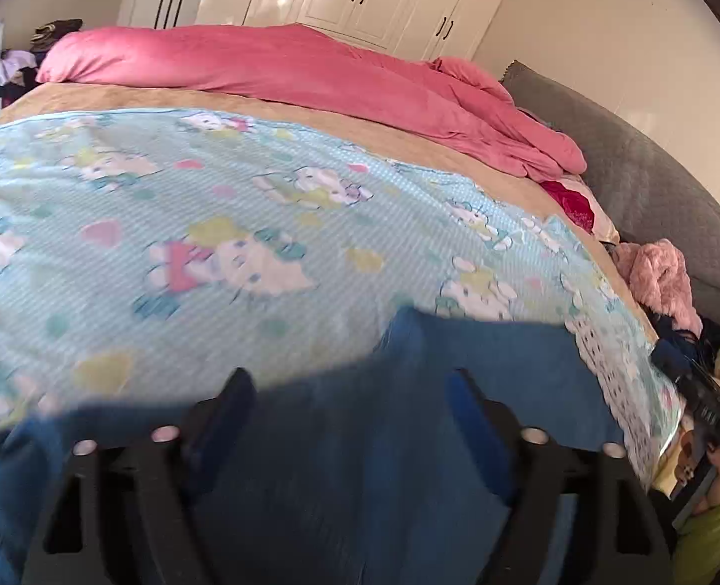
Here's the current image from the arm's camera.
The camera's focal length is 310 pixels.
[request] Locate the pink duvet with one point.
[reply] (298, 78)
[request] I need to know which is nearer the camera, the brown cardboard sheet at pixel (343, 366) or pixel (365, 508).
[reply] no brown cardboard sheet in view
